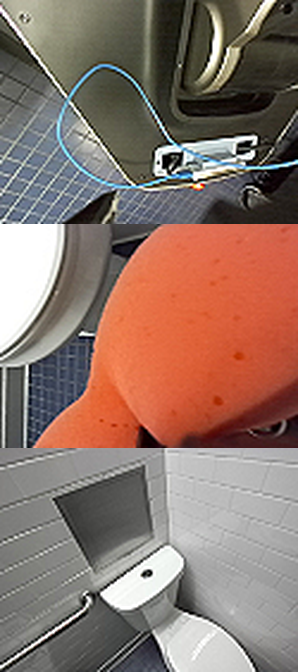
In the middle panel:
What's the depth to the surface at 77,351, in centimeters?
~80.6 cm

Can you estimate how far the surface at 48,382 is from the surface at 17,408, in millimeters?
~236 mm

